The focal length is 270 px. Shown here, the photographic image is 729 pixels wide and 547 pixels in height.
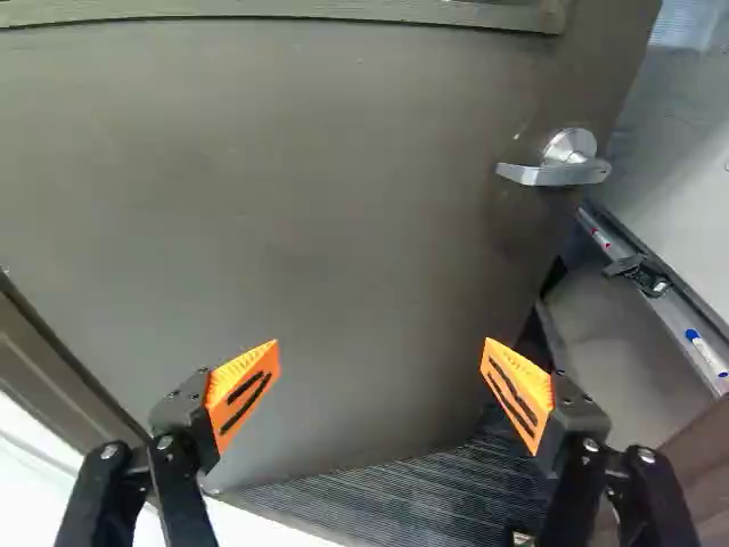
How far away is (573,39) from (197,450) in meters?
0.506

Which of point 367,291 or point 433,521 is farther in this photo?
point 433,521

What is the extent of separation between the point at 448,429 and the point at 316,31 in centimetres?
99.3

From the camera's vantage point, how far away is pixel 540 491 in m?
0.887

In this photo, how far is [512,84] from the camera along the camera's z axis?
32.7 centimetres

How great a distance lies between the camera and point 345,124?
0.322 meters

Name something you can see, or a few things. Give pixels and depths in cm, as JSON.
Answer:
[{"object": "handle", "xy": [563, 166], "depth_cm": 34.8}]

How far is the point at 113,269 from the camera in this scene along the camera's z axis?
0.372m

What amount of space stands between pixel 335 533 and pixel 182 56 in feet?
3.622

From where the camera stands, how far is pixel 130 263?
372 mm

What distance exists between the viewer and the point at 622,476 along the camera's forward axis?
9.9 centimetres

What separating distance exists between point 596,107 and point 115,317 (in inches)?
29.98

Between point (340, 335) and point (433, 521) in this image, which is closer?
point (340, 335)

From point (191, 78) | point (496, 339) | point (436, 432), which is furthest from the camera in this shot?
point (436, 432)

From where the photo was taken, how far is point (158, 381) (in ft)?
1.693

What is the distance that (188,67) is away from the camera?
0.866 ft

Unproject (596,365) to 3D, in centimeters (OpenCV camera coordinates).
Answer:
(86.6, 31.8, 105.2)

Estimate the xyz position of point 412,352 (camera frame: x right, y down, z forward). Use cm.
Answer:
(8.6, 15.3, 60.7)
